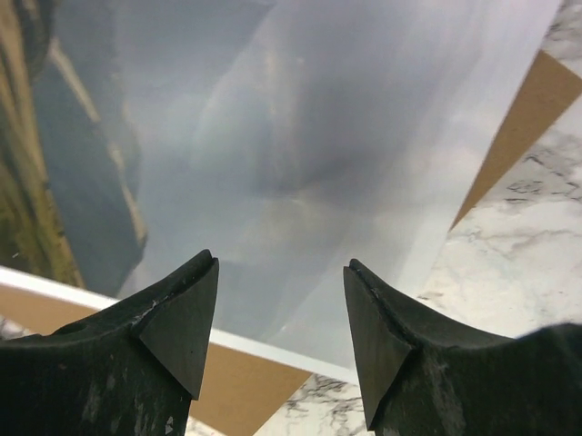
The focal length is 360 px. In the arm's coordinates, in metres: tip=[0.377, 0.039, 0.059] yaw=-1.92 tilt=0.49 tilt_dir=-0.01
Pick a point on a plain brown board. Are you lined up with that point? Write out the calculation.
Plain brown board: at (245, 388)
Going straight down, the gripper lands at: (295, 228)
Error right in the picture: about -0.038 m
Error up in the picture: about -0.126 m
Picture right, in the arm's axes = (cos(yaw), sin(yaw)) = (cos(-1.92), sin(-1.92)) = (-0.342, -0.940)
Picture up, in the arm's axes = (-sin(yaw), cos(yaw)) = (0.940, -0.342)
Move = error right * picture right + error up * picture up = -0.038 * (-0.342, -0.940) + (-0.126) * (0.940, -0.342) = (-0.105, 0.079) m
New position = tip + move = (0.377, 0.039) + (-0.105, 0.079) = (0.272, 0.118) m
Length of the move = sqrt((-0.105)^2 + 0.079^2) = 0.131 m
Lined up (within 0.02 m)? 0.131 >= 0.02, so no
